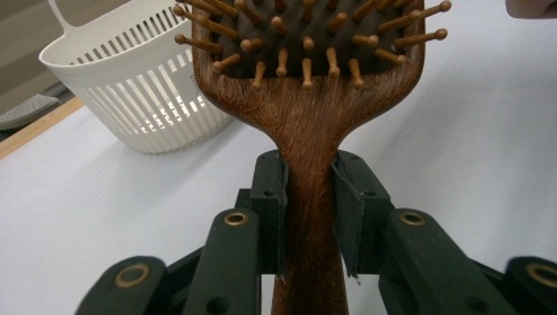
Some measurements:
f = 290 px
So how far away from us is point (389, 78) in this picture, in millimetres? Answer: Its depth is about 85 millimetres.
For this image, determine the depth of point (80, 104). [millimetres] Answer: 419 millimetres, roughly.
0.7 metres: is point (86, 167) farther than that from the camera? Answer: nope
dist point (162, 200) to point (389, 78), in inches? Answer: Best guess: 8.1 inches.
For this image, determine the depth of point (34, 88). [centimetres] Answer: Looks like 114.2 centimetres.
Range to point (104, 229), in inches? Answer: Looks like 8.9 inches.
